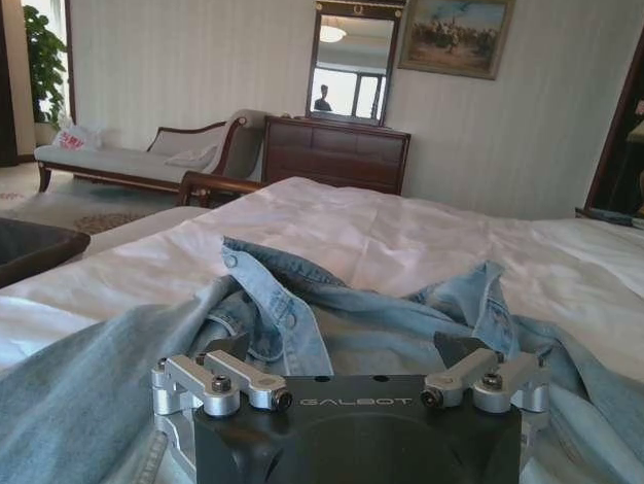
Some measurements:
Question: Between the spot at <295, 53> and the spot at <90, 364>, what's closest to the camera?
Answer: spot at <90, 364>

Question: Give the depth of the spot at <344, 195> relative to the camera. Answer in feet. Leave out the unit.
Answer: 5.2

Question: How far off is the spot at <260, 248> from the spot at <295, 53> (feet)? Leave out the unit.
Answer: 11.4

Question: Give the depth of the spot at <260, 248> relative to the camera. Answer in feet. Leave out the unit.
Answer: 1.9

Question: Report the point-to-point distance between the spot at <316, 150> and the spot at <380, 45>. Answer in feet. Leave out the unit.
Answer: 3.5

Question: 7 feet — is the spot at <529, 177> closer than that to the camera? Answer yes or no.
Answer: no

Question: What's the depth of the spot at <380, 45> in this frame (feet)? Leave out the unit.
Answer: 11.3

